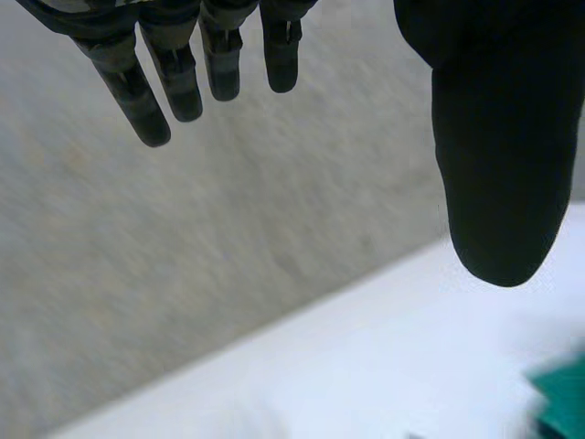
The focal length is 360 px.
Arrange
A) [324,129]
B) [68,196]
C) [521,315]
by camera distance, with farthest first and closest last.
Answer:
[324,129] → [68,196] → [521,315]

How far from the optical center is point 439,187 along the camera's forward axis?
842 millimetres

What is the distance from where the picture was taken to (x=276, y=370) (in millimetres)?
550

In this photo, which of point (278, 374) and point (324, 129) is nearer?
point (278, 374)

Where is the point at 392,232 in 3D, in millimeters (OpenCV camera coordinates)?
(221, 23, 800)

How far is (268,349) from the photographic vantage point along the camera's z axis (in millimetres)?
622

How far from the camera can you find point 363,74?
2.492 ft

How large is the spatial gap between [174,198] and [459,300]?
0.51m

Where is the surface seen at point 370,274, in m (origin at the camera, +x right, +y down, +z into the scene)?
(0.169, 0.114, 0.784)

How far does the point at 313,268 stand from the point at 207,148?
31.6 centimetres

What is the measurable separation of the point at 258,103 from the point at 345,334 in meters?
0.45

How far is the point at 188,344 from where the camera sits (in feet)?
2.16

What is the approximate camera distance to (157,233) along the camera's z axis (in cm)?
63.4

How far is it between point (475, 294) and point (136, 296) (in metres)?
0.56

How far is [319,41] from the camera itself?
72.2 cm

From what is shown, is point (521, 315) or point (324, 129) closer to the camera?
point (521, 315)

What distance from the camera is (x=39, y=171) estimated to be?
0.57 m

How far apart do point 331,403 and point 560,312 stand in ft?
1.02

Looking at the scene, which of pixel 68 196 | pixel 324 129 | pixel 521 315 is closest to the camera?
pixel 521 315

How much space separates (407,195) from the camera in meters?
0.81

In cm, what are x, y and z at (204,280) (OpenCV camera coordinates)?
(-16.5, 10.7, 66.5)

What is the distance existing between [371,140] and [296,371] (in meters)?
0.49
